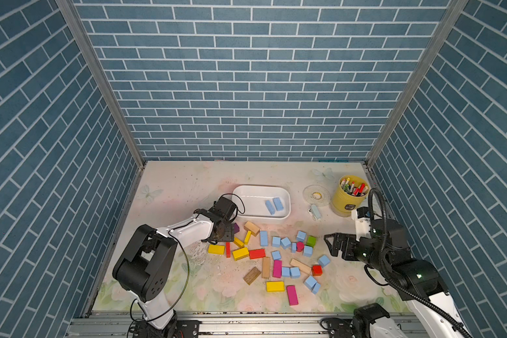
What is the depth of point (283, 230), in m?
0.989
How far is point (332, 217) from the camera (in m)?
1.035
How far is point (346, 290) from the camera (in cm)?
84.3
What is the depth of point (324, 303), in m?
0.816
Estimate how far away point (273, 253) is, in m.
0.913
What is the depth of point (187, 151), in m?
1.235
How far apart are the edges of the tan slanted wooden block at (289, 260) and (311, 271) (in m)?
0.085
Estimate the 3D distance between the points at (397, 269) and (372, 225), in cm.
10.1
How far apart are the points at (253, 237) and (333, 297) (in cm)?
35.2
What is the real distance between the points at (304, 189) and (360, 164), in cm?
36.7
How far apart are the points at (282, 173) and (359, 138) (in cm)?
40.9
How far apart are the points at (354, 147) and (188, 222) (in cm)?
95.6
